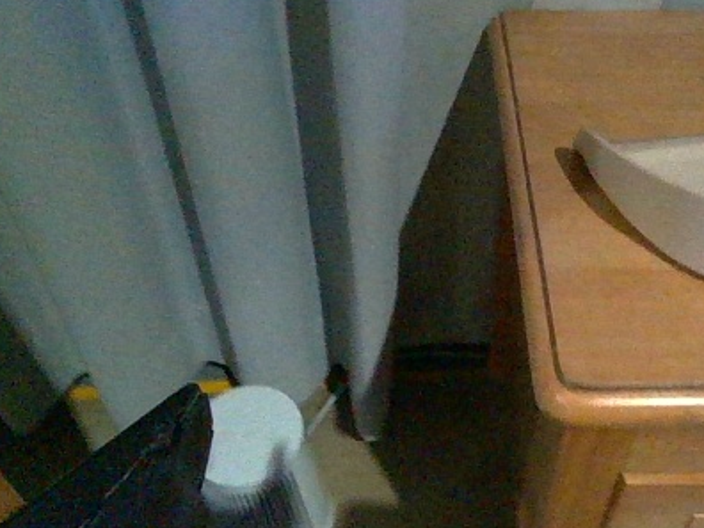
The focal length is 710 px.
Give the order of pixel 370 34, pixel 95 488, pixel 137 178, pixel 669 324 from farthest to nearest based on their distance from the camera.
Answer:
1. pixel 137 178
2. pixel 370 34
3. pixel 669 324
4. pixel 95 488

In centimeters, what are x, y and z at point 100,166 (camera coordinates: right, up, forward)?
(-22.5, 8.8, 66.5)

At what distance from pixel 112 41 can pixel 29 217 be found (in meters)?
0.176

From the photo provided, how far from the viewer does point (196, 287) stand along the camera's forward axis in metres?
0.811

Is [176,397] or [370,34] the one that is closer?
[176,397]

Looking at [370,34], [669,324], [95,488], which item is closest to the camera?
[95,488]

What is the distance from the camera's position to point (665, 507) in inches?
15.36

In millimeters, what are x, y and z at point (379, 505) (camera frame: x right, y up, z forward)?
(34, -286, 840)

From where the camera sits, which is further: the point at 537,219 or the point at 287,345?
the point at 287,345

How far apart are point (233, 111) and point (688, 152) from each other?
0.356 meters

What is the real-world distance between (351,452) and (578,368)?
0.607 meters

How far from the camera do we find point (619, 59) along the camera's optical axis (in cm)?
54.9

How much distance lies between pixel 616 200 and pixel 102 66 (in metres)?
0.442

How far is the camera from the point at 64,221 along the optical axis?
675mm

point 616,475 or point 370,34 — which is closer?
point 616,475

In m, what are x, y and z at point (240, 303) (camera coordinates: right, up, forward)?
(-0.113, -0.040, 0.750)

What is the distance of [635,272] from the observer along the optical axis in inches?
14.58

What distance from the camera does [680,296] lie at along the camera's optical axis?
357 mm

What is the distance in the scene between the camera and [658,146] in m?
0.444

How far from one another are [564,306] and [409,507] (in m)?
0.549

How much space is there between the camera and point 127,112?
2.148 ft

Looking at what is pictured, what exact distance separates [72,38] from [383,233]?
30.9 centimetres

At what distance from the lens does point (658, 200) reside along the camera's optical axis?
0.354 meters
